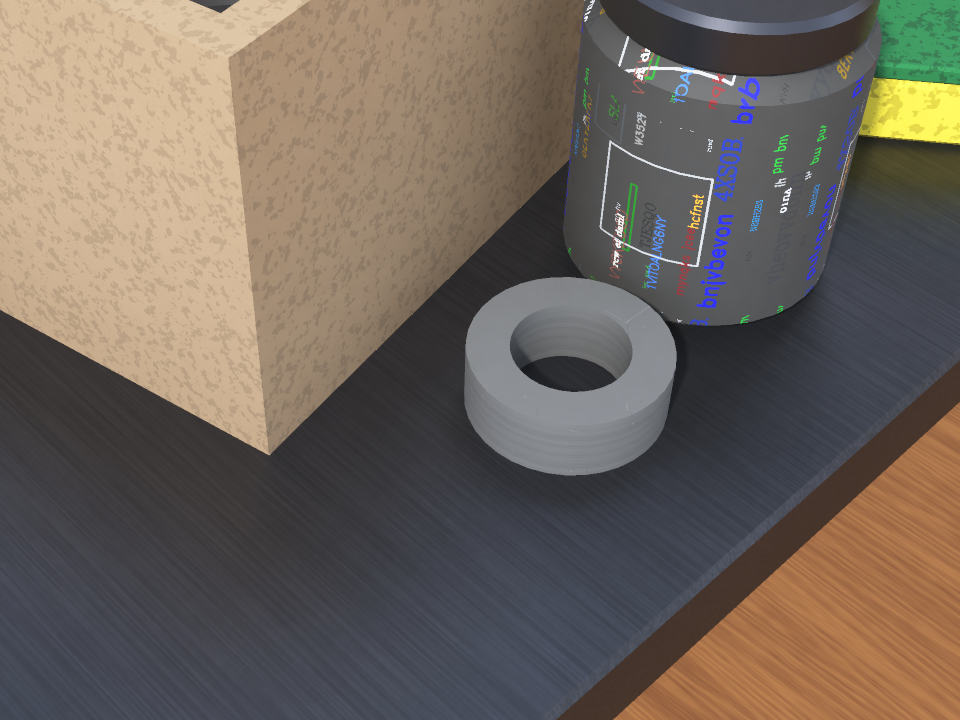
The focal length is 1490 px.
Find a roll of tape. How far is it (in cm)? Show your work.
Position in the image: (566, 418)
Edge pixels: (465, 368), (672, 384)
Size in pixels = sqrt((672 - 465)^2 + (384 - 368)^2) = 208 px
Actual size: about 5.3 cm
Depth = focal length * actual size / size in pixels = 1490 * 5.3 / 208 = 38.0 cm
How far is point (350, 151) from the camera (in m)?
0.355
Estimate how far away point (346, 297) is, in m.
0.384
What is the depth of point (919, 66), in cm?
46.7
